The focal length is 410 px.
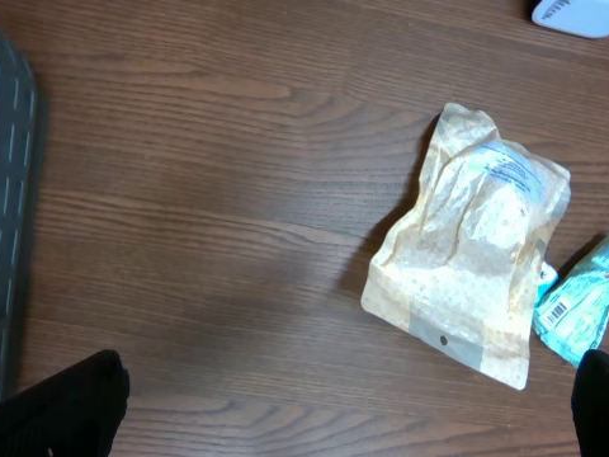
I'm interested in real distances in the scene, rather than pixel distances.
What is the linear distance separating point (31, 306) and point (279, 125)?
0.261 metres

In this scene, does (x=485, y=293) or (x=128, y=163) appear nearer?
(x=485, y=293)

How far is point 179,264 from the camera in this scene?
0.365 m

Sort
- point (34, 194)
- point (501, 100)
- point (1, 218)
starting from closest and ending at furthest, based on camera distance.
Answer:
point (1, 218)
point (34, 194)
point (501, 100)

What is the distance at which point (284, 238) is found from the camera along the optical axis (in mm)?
372

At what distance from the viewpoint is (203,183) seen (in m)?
0.368

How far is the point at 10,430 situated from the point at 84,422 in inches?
0.74

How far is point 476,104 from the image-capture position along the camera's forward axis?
388 mm

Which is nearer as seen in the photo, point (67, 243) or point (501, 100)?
point (67, 243)

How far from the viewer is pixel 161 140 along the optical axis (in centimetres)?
36.6

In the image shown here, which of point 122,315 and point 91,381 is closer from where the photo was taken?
point 91,381

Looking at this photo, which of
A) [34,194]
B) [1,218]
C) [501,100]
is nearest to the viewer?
[1,218]

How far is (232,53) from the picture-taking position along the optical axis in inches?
14.64

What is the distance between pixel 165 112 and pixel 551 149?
367 millimetres

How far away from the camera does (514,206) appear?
0.346 m

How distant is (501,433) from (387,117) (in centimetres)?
32.2

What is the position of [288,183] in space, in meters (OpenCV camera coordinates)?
(-0.013, -0.040, 0.373)

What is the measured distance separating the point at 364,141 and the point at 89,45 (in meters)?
0.253

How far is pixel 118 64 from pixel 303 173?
0.607 ft

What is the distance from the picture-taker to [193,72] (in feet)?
1.210

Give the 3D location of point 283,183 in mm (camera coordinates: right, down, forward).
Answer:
(-18, -40, 373)

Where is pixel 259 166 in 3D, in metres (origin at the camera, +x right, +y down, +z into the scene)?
(-0.039, -0.055, 0.371)

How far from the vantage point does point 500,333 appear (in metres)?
0.329
